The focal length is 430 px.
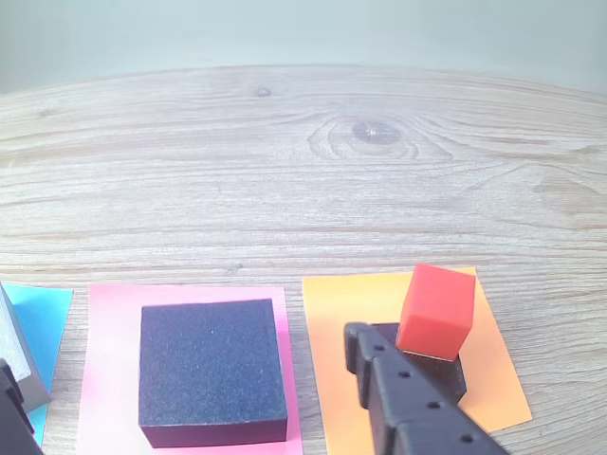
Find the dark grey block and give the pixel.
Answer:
(447, 373)

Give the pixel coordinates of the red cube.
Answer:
[436, 311]

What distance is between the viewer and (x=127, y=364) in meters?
0.277

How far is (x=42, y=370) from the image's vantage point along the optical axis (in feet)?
0.868

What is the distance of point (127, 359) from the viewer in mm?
280
